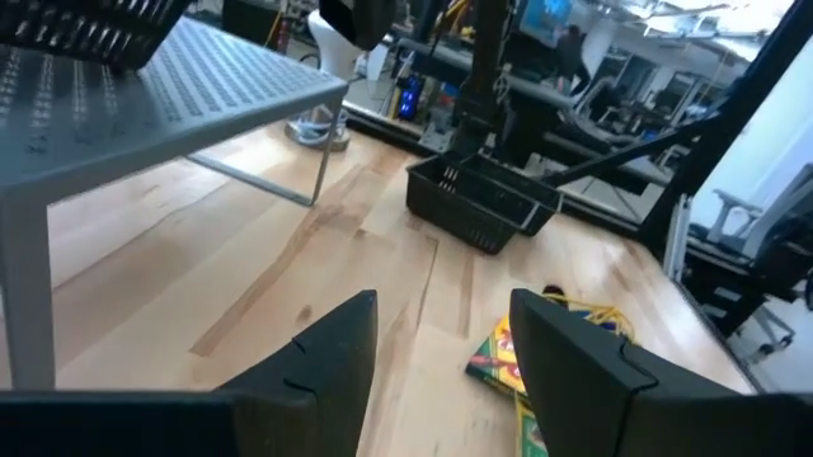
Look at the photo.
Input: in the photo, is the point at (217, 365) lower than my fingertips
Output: Yes.
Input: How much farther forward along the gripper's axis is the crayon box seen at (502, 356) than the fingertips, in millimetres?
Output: Approximately 171mm.
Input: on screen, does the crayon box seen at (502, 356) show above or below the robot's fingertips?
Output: The crayon box seen at (502, 356) appears below the robot's fingertips in the 2D image.
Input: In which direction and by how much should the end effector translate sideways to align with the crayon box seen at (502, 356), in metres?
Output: 0.061m right, more or less.
